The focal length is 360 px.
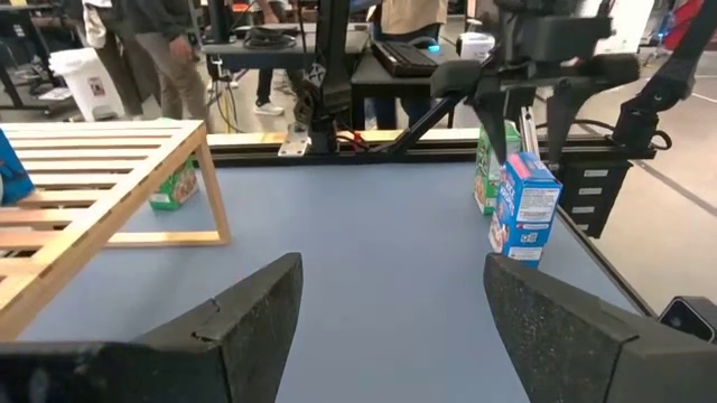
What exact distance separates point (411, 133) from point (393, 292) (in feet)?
1.170

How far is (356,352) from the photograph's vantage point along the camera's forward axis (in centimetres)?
34.4

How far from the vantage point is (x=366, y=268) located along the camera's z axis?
44.4 centimetres

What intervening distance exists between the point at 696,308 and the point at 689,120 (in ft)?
13.232

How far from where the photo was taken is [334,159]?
0.681 metres

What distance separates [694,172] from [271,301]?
10.617ft

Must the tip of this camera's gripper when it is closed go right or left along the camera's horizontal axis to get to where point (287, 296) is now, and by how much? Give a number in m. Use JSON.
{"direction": "left", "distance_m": 0.028}

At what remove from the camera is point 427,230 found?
0.508 m

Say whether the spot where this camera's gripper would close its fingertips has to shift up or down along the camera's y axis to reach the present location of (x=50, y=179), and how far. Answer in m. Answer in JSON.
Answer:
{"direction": "up", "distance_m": 0.040}

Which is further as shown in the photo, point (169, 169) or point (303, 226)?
point (303, 226)

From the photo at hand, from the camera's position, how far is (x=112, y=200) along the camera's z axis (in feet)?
0.859

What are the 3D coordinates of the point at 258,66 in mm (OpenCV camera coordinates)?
(-290, -389, 1015)

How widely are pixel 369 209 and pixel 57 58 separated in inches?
155.72

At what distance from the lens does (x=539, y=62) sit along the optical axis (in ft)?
1.113

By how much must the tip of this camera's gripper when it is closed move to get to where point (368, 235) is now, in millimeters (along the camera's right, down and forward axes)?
(-1, 23, 390)

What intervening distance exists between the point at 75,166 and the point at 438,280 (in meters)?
0.377

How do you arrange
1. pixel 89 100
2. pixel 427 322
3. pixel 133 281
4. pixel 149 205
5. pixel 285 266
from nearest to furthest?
pixel 285 266 → pixel 427 322 → pixel 133 281 → pixel 149 205 → pixel 89 100

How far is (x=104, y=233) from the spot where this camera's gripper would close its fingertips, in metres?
0.230

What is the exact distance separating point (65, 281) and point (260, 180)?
43.3 cm

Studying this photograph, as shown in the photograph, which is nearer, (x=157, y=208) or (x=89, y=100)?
(x=157, y=208)

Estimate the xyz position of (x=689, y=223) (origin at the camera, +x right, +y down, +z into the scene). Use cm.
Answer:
(176.4, 9.9, 193.0)

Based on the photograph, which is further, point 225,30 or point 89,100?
point 89,100

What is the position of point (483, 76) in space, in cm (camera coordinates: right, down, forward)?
(11.6, -12.2, 34.5)

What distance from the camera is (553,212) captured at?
1.249ft

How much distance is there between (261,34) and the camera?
40.70 inches

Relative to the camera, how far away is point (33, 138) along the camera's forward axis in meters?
0.368

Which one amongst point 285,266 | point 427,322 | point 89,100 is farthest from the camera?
point 89,100
